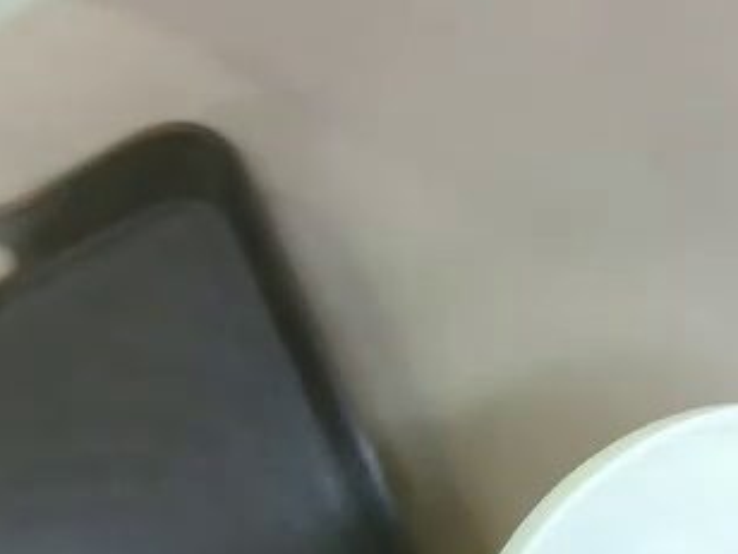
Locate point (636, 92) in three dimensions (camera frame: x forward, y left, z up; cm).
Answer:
(29.3, -9.3, 6.7)

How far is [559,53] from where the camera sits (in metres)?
0.298

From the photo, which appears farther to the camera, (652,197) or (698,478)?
(652,197)

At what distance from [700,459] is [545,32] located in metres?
0.203

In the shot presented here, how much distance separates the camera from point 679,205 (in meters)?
0.289

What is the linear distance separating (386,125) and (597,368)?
0.112m

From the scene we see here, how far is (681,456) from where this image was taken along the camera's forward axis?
13.3 centimetres

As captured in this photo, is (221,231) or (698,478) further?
(221,231)

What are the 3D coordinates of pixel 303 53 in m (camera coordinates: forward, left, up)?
(0.311, 0.024, 0.082)

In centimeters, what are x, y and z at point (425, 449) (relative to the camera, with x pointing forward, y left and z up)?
(29.9, -2.0, -6.0)

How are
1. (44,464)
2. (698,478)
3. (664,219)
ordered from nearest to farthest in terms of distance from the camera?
1. (698,478)
2. (664,219)
3. (44,464)

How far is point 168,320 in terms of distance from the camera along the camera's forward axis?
31.4 cm

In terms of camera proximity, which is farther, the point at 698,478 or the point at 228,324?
the point at 228,324

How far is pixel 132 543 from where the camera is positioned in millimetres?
313

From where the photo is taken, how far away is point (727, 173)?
0.287 metres

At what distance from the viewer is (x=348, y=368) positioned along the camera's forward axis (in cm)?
30.5

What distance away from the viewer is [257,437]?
0.306m

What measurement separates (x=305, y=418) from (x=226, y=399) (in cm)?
3.0

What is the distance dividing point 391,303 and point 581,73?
106 millimetres

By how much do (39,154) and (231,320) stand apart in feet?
0.345

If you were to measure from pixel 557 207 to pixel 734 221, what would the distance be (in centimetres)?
6.3

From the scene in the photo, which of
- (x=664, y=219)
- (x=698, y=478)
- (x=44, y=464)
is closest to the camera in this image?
(x=698, y=478)

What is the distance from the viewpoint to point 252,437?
0.307 m
